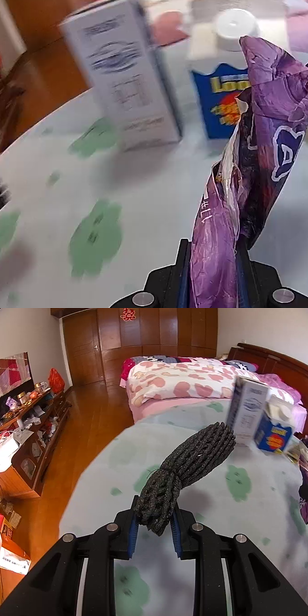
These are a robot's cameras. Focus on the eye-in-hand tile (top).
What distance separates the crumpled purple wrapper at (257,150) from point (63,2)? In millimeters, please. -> 3696 mm
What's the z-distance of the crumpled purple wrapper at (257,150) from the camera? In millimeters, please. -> 102 mm
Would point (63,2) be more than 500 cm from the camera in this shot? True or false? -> false
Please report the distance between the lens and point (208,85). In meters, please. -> 0.206 m
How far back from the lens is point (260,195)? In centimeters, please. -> 10.2 cm
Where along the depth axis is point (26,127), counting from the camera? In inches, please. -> 73.1 in
